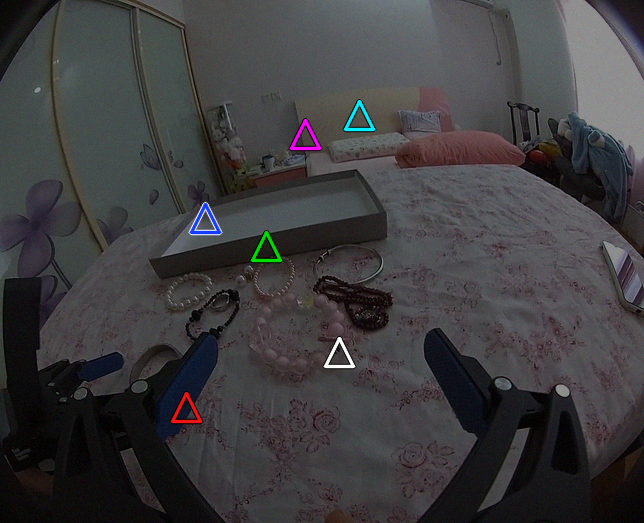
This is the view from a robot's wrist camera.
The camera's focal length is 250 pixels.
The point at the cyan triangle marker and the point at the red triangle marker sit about 237.4 cm from each other.
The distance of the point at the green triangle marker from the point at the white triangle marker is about 16.1 cm.
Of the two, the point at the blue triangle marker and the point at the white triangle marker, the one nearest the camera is the point at the white triangle marker.
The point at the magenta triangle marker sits 204.9 cm from the camera.
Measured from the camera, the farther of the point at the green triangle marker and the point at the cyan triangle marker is the point at the cyan triangle marker.
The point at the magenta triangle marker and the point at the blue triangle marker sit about 190.7 cm from each other.
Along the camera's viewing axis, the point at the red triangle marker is 7.0 cm out.
